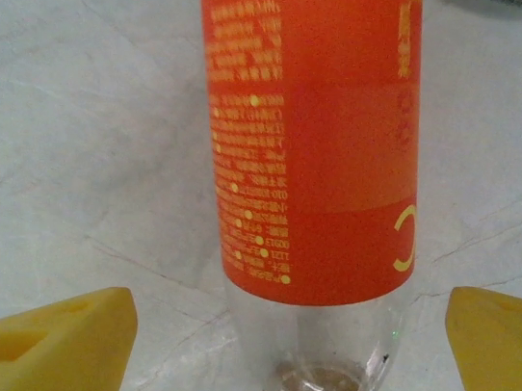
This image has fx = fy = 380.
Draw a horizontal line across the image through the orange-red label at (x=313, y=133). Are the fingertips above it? No.
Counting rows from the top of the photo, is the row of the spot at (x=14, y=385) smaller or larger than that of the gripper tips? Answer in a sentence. The row number is larger for the spot at (x=14, y=385).
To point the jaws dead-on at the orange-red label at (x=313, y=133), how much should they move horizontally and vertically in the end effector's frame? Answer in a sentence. The in-plane displacement from the gripper axis to the orange-red label at (x=313, y=133) amounts to 5 millimetres right and 43 millimetres up.
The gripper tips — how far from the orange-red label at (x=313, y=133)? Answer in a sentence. The gap from the gripper tips to the orange-red label at (x=313, y=133) is around 44 millimetres.
